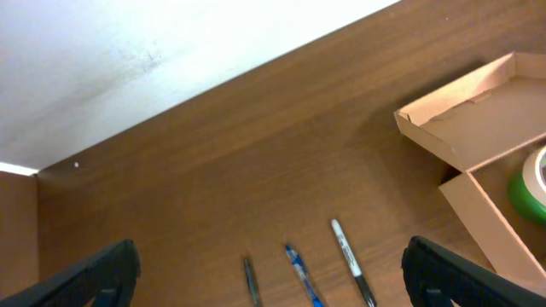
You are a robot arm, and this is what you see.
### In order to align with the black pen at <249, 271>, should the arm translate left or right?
left

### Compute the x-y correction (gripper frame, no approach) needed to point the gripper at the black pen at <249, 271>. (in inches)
left 1.5; down 11.6

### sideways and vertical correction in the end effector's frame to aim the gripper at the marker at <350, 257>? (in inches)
right 4.5; down 9.8

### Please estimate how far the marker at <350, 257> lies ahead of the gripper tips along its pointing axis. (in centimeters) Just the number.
23.3

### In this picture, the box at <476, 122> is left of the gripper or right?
right

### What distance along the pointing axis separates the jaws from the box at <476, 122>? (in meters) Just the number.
0.287

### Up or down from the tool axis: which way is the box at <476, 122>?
down

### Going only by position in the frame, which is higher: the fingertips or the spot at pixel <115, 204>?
the spot at pixel <115, 204>

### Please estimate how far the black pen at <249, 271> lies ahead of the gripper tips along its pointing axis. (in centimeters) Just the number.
24.6

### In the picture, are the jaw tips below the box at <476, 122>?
yes

